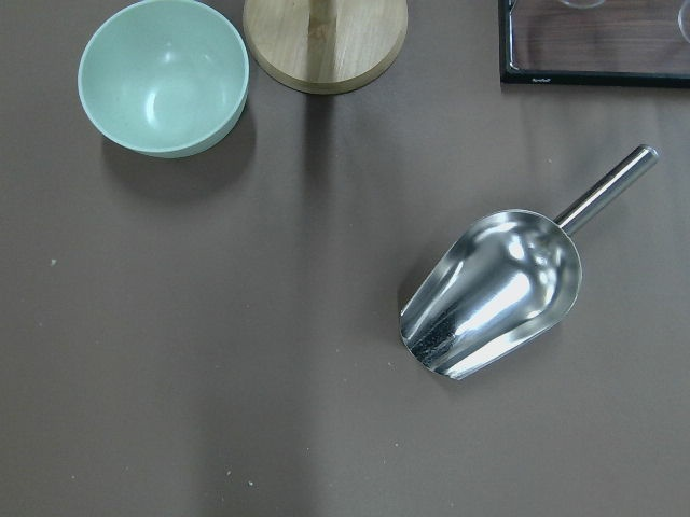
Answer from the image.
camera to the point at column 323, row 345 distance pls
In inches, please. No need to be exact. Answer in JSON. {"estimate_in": 16}
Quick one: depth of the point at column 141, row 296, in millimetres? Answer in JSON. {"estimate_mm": 419}
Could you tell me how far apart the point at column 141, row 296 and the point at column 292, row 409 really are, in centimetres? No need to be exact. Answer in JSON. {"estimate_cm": 16}
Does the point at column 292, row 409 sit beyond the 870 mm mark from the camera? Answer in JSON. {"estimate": false}
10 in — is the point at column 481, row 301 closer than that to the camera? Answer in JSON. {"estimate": false}
